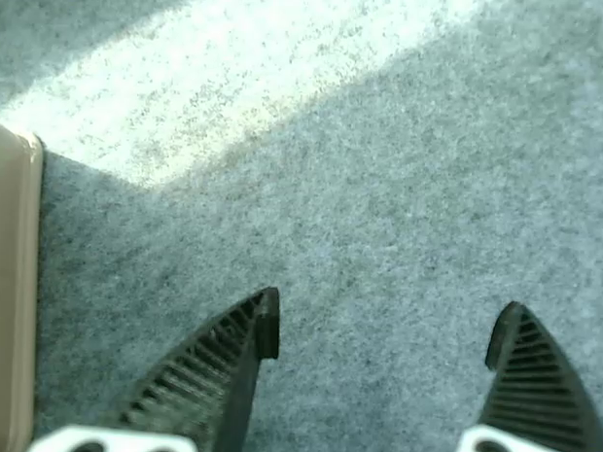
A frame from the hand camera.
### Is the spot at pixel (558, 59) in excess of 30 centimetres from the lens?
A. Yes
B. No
B.

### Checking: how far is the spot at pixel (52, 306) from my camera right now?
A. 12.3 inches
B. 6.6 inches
B.

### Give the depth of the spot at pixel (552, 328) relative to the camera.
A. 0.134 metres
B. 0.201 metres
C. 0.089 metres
A.

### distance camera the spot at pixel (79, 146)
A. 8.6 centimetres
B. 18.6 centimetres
B.

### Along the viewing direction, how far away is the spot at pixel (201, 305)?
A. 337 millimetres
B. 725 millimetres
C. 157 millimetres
C.

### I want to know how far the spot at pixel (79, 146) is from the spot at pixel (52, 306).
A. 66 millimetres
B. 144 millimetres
A.

